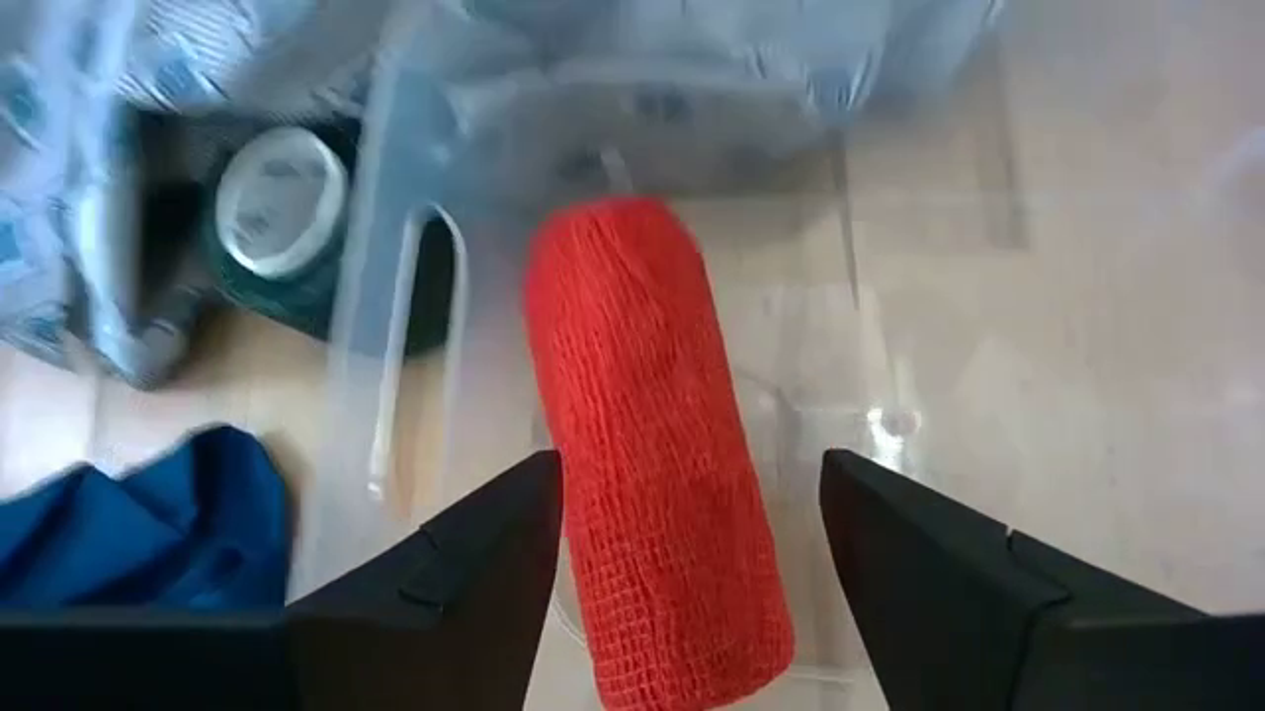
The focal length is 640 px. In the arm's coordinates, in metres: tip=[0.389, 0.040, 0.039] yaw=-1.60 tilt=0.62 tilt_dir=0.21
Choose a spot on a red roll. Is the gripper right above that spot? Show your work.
Red roll: at (653, 474)
Where the gripper would land: (700, 476)
Offset right in the image: about -0.009 m
Offset up in the image: about 0.000 m
Image right, in the arm's axes = (cos(yaw), sin(yaw)) = (cos(-1.60), sin(-1.60)) = (-0.029, -1.000)
Image up, in the arm's axes = (-sin(yaw), cos(yaw)) = (1.000, -0.029)
Move = offset right * image right + offset up * image up = -0.009 * (-0.029, -1.000) + 0.000 * (1.000, -0.029) = (0.000, 0.009) m
New position = tip + move = (0.389, 0.040) + (0.000, 0.009) = (0.389, 0.049) m
Distance to move = sqrt(0.000^2 + 0.009^2) = 0.009 m
Lined up (within 0.02 m)? 0.009 < 0.02, so yes
